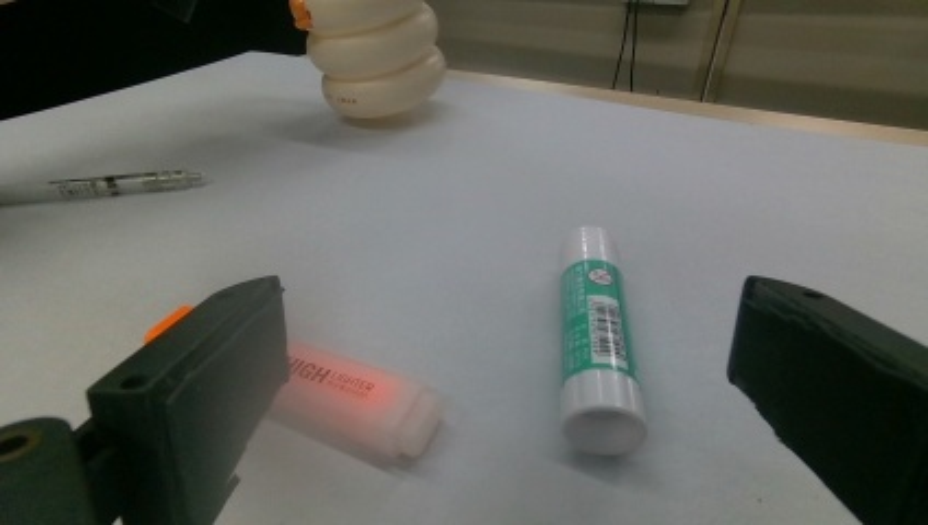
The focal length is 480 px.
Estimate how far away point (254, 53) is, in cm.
61.3
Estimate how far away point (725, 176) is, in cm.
29.6
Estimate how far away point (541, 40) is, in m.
1.459
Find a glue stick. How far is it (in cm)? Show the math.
Location: (605, 425)
Opposite edges: (563, 340), (629, 340)
Span in pixels = 629 - 563 = 66 px
Physical span ≈ 2.1 cm
Distance from the camera = focal length · physical span / span in pixels = 480 · 2.1 / 66 = 15.3 cm
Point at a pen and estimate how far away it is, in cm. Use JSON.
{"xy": [171, 180], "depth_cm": 30.7}
